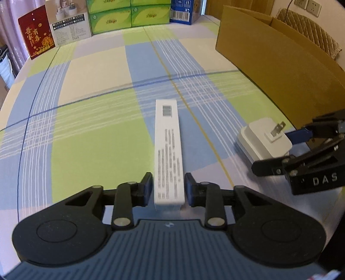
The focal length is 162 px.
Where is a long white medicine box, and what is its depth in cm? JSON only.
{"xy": [169, 150], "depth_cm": 14.5}
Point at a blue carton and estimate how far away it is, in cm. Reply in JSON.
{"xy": [181, 10], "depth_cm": 42.5}
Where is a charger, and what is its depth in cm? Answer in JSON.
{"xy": [262, 140], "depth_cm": 15.6}
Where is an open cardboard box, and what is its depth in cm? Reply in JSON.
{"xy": [280, 64], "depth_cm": 21.1}
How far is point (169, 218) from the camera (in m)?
0.15
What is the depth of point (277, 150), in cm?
15.0
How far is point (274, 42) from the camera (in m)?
0.20
